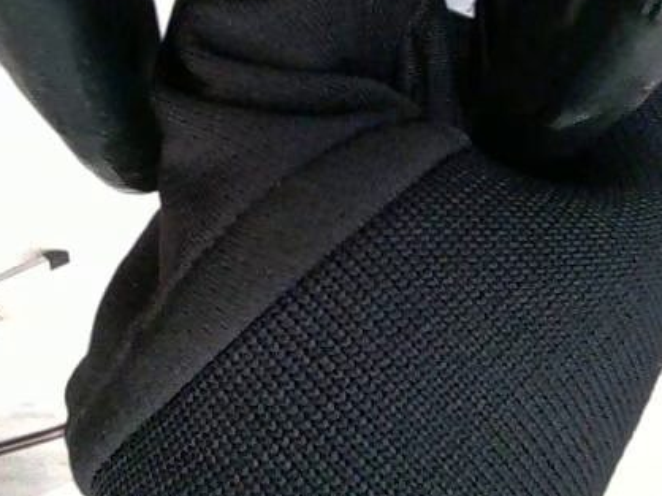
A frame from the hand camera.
Distance from pixel (404, 450) to pixel (491, 447), in cm? 1.0
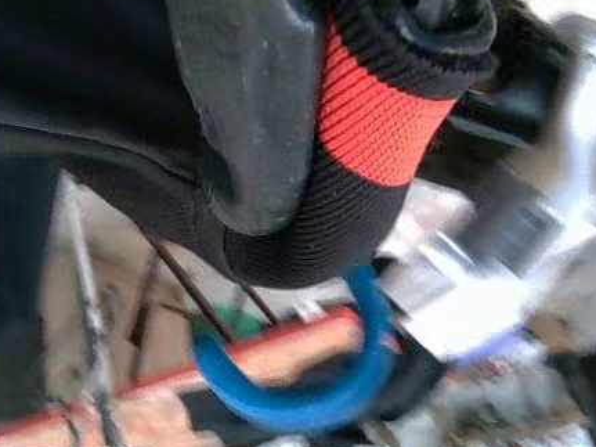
Distance from pixel (349, 204) to pixel (245, 58), in cm? 2.2
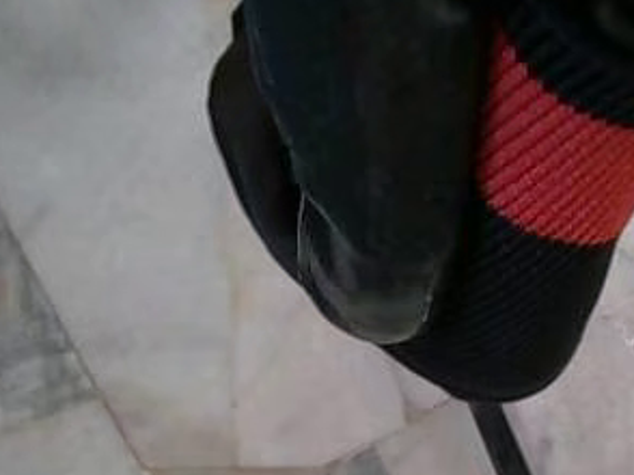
Distance from pixel (628, 305) to pixel (182, 337), in cm? 36.1
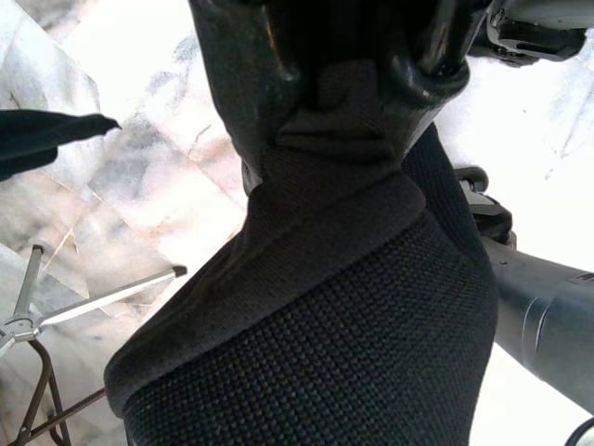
Distance from pixel (203, 374) to pixel (130, 72), in cm? 89.5
